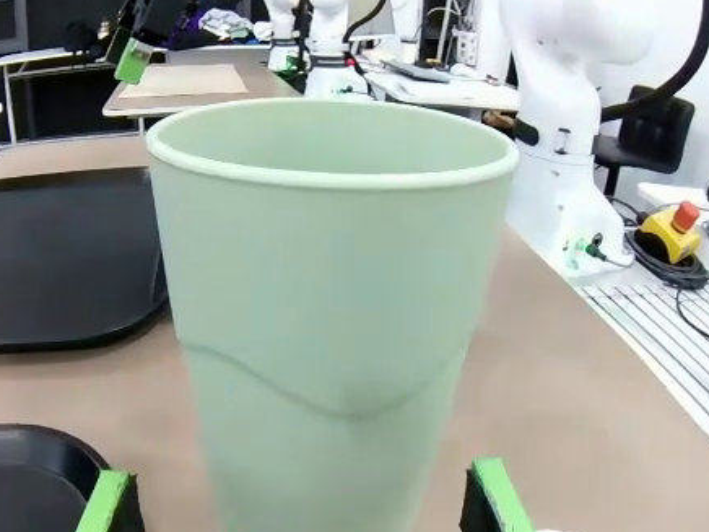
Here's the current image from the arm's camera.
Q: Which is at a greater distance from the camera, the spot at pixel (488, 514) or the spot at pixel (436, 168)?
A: My answer is the spot at pixel (436, 168).
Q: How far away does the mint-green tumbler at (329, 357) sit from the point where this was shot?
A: Close to 117 mm.
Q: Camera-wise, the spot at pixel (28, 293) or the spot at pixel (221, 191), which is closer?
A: That would be the spot at pixel (221, 191).
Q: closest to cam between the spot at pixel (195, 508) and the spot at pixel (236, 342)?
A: The spot at pixel (236, 342) is the nearer one.
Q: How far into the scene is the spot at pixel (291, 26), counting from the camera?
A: It's about 2471 mm away.
